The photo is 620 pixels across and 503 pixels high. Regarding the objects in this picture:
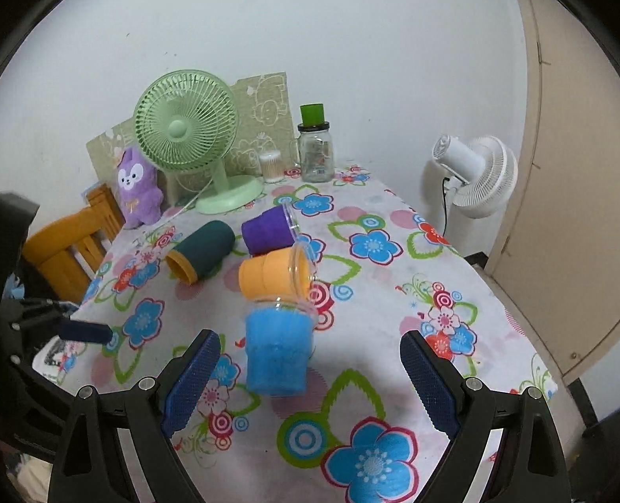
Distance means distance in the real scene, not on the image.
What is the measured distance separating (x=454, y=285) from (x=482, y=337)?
0.09 meters

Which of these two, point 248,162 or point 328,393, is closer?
point 328,393

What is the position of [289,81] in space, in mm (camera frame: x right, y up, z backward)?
(-53, 446, -519)

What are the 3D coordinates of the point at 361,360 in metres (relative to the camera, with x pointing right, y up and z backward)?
(0.053, -0.111, -0.227)

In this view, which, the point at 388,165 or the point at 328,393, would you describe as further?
the point at 388,165

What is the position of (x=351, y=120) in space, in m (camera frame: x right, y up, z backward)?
(0.119, 0.381, -0.623)

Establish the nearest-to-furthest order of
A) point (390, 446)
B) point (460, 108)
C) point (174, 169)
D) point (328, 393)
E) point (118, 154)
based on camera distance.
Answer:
point (390, 446) → point (328, 393) → point (174, 169) → point (118, 154) → point (460, 108)

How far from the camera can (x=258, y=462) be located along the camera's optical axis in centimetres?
15.2

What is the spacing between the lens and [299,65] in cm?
49.7

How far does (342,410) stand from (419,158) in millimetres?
811

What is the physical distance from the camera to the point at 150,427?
45mm

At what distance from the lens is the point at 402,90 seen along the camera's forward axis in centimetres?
58.2

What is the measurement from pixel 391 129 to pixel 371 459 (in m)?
0.79

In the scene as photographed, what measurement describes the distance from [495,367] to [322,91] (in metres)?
0.69

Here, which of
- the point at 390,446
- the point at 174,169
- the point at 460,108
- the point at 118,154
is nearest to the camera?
the point at 390,446

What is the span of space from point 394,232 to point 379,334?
19.6cm

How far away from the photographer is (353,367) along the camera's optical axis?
222 millimetres

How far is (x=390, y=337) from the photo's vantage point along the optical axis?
0.24 meters

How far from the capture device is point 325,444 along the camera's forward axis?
164 mm

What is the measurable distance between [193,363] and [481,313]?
0.31 meters

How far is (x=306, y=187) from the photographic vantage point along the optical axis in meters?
0.55

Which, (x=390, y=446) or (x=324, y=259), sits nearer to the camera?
(x=390, y=446)

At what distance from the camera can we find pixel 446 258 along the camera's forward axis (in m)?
0.32
